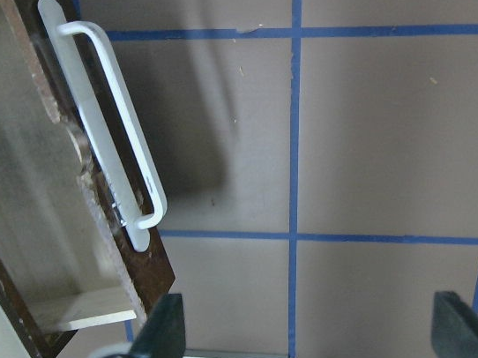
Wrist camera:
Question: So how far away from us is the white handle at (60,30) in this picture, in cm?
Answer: The depth is 29.6 centimeters.

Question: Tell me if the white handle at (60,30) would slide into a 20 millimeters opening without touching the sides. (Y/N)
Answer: N

